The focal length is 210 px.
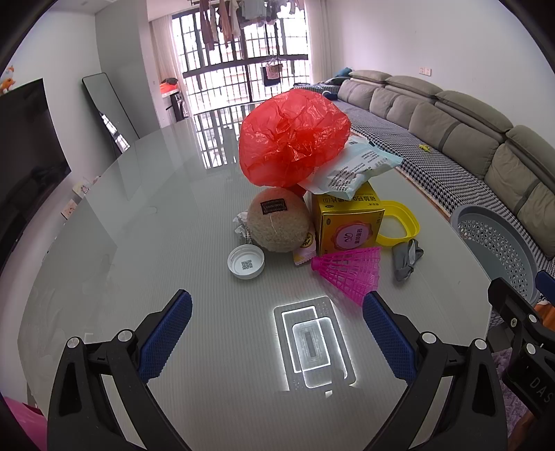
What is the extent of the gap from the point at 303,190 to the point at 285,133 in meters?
0.081

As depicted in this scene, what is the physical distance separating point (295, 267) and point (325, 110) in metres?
0.166

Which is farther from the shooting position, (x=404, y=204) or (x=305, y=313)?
(x=404, y=204)

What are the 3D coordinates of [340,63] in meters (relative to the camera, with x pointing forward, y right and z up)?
(2.606, 1.026, 2.783)

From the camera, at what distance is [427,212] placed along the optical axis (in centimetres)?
26.9

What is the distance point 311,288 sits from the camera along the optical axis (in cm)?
21.1

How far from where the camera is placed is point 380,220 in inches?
8.22

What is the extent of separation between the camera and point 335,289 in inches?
8.15

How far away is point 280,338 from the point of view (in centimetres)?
17.8

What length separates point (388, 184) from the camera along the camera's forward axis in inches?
12.74

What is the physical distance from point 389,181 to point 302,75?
12.867 feet

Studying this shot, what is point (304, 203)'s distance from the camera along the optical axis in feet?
0.802

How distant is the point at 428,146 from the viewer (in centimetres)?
113.9

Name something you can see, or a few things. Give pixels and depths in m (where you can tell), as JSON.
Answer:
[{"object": "ribbed white bottle cap", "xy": [245, 261], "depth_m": 0.233}, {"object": "crinkled red plastic bag", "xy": [293, 137], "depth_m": 0.180}, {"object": "stiff yellow carton", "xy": [347, 222], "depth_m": 0.206}, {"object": "pink mesh shuttlecock", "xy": [350, 274]}, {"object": "fuzzy tan ball", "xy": [279, 222], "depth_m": 0.222}, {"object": "soft white wipes packet", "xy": [354, 167], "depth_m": 0.200}]

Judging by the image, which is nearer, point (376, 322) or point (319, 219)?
point (376, 322)

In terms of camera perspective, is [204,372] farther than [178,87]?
No

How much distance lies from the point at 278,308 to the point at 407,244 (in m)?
0.175

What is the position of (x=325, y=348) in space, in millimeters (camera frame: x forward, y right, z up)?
(168, 43, -105)
